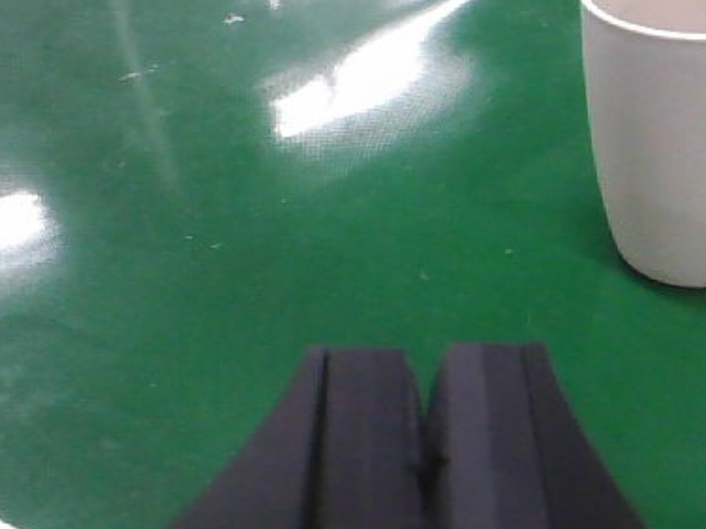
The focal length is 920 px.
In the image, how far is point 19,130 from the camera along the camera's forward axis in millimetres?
486

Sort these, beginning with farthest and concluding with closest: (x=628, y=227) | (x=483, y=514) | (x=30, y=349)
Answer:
(x=30, y=349) → (x=628, y=227) → (x=483, y=514)

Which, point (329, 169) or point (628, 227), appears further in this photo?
point (329, 169)

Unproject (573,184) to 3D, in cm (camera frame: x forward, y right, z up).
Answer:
(37.4, 9.1, 3.3)

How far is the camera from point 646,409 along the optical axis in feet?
0.92

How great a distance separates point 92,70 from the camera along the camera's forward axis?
20.93 inches

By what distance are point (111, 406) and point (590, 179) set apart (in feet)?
0.67

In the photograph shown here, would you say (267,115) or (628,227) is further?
(267,115)

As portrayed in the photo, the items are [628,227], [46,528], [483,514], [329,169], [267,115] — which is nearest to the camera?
[483,514]

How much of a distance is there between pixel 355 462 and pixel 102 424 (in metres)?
0.23

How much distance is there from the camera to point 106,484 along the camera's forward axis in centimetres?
29.2

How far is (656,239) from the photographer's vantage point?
0.31m

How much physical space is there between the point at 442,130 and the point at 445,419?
0.34 metres

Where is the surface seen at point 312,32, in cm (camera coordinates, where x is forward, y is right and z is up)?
(52.9, -2.3, 13.4)

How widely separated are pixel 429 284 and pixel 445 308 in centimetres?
1.5

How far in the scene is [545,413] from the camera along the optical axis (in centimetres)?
9.9

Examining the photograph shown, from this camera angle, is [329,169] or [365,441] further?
[329,169]

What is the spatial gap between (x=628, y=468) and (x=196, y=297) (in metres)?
0.17

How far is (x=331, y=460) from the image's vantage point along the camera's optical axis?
0.10 metres

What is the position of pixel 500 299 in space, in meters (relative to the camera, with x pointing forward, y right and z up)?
(0.329, 0.053, -0.012)

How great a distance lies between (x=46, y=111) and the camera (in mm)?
498

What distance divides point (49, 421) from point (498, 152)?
20.7 cm

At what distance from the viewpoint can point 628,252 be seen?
324 millimetres
